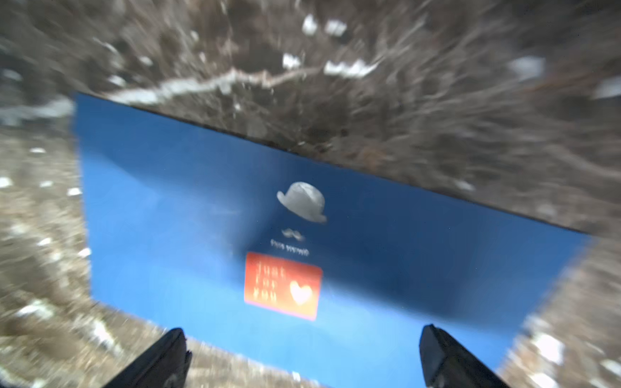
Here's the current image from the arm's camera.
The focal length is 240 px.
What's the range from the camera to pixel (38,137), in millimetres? 112
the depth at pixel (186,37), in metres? 0.093
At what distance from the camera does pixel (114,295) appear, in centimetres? 13.3
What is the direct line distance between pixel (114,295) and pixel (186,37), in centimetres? 13.5
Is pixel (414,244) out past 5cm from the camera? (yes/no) yes
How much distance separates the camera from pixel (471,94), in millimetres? 87
